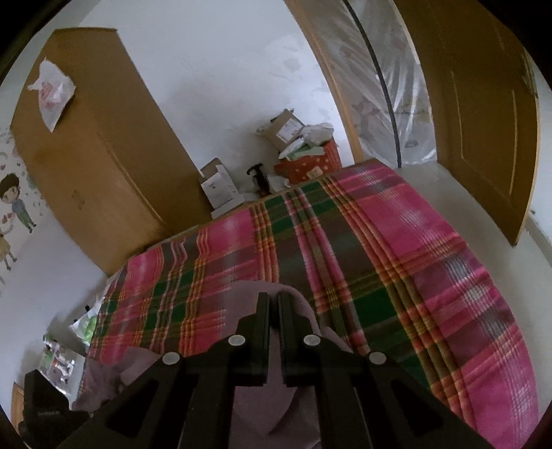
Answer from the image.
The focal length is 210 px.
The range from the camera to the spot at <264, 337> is 8cm.
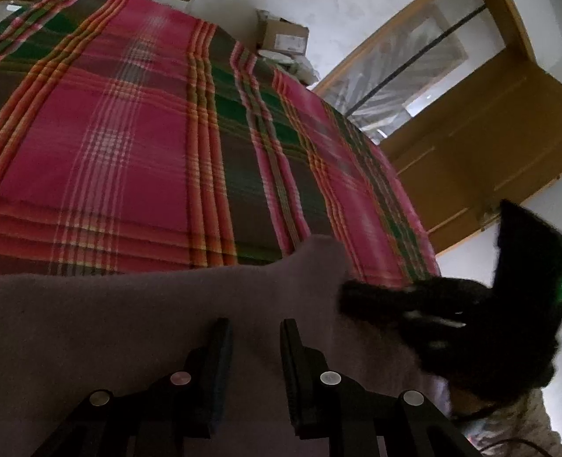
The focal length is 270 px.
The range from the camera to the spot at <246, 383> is 11cm.
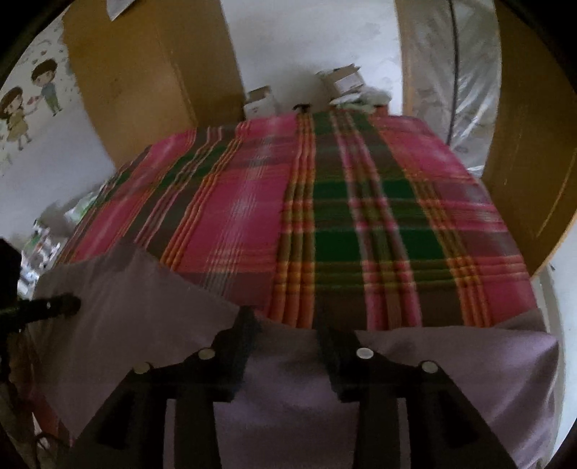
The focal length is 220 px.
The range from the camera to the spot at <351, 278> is 16cm.
